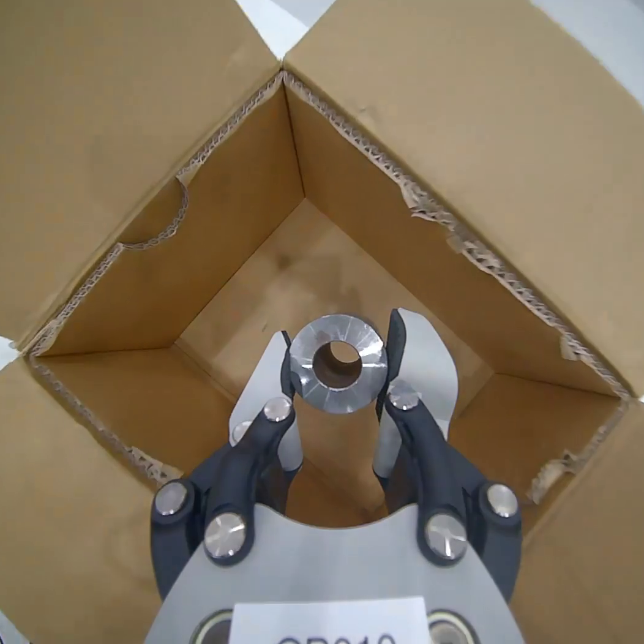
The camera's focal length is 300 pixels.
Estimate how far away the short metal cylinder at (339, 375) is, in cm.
10.6
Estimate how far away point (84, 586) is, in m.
0.147
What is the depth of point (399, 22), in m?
0.163
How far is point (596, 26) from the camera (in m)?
0.392
